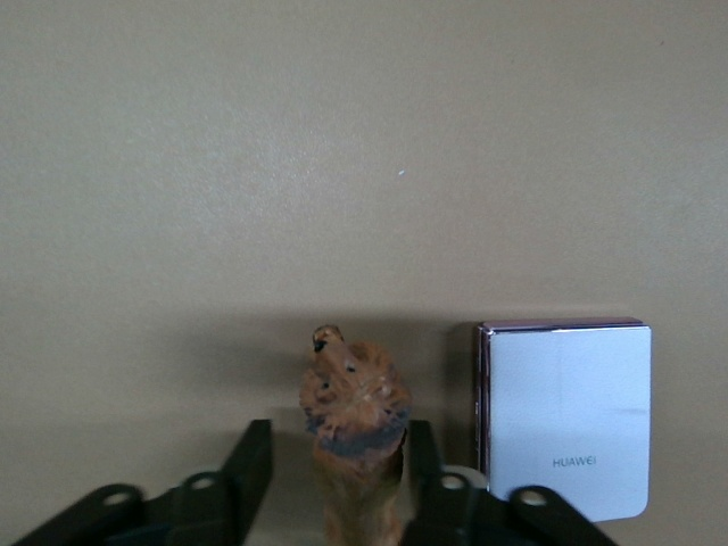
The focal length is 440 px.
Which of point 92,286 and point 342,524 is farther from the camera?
point 92,286

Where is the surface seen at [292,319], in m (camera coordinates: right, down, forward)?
(-0.032, 0.018, 0.188)

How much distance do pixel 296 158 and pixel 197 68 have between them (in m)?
0.053

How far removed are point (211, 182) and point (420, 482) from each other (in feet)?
0.454

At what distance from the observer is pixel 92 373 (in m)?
0.181

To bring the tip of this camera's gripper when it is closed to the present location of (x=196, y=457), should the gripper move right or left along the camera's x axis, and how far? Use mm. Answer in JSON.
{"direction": "left", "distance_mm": 63}

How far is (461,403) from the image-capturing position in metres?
0.197

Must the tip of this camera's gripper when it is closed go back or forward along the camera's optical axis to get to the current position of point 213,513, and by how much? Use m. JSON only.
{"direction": "back", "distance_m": 0.066}

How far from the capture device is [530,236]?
0.196 meters

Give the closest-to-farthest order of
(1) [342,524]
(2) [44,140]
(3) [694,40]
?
(1) [342,524] < (2) [44,140] < (3) [694,40]

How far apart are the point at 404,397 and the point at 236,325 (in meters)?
0.087

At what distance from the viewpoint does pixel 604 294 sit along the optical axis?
0.201 m

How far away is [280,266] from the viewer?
0.186 metres

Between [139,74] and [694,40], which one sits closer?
[139,74]

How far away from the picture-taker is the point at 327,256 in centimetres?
18.8

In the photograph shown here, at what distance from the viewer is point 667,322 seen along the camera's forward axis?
205 mm

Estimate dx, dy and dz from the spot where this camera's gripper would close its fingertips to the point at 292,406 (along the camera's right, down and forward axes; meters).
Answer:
(-0.022, -0.007, 0.026)

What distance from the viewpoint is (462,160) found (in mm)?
191

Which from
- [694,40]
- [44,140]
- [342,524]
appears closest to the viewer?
[342,524]

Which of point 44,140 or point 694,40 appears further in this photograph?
point 694,40

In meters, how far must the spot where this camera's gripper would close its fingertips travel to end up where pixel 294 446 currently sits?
0.036

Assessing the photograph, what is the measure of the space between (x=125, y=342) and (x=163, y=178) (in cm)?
7.0

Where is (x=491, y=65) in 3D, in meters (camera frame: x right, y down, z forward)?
(0.054, -0.092, 0.190)

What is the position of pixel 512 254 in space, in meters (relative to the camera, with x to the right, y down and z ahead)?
(0.064, -0.011, 0.196)

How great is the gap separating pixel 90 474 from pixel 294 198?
144 millimetres

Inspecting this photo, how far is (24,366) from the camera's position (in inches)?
7.01
